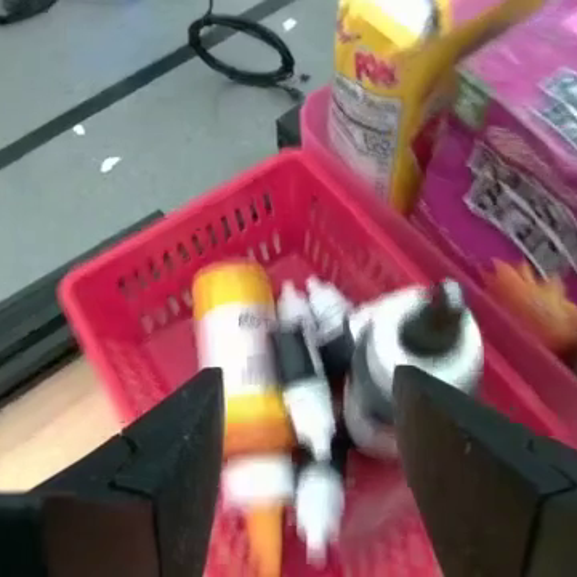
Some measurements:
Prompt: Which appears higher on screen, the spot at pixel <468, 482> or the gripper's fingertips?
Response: the gripper's fingertips

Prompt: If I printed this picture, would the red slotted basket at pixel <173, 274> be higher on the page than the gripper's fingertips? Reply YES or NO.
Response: YES

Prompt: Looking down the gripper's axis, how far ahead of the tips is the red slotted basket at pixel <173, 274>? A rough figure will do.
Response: 4 inches

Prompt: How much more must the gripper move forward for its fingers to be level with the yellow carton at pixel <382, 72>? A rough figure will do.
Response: 3 inches

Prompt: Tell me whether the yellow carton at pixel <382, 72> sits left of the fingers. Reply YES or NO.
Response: NO

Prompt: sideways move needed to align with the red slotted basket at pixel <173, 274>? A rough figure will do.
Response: left by 2 inches

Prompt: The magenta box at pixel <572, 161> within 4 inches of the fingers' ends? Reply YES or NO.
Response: YES

